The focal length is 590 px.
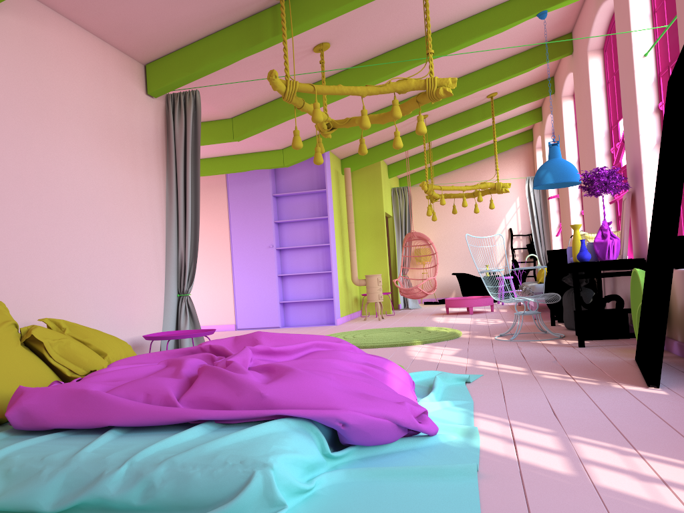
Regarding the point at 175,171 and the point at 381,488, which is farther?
the point at 175,171

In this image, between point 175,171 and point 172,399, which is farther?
point 175,171

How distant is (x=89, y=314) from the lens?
452 centimetres

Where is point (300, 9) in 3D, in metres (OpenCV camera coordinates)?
(-0.36, -2.23, 5.21)

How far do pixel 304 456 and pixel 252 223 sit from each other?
8.36 meters

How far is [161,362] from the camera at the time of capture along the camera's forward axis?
330cm

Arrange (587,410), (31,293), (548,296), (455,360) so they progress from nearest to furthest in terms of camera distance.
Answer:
(587,410)
(31,293)
(455,360)
(548,296)

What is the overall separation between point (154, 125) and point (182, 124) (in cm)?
26

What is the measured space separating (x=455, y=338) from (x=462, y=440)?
4297mm

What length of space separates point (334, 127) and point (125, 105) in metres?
2.15

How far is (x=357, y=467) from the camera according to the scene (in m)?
2.57

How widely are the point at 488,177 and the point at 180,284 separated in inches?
423

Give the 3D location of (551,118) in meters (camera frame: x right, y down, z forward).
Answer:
(4.19, -2.89, 11.84)

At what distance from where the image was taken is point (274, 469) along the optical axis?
2.10 m

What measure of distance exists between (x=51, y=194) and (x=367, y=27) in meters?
3.72

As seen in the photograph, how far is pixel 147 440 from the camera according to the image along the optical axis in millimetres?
2401

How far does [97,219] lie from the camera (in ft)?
15.4

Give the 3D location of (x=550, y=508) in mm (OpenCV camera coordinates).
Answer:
(705, 828, 2000)

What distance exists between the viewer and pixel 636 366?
450cm

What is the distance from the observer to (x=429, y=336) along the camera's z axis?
702 centimetres

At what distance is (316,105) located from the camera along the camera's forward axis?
499 cm

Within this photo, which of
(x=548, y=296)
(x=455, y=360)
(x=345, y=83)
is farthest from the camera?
(x=548, y=296)

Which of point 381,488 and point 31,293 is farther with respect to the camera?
point 31,293
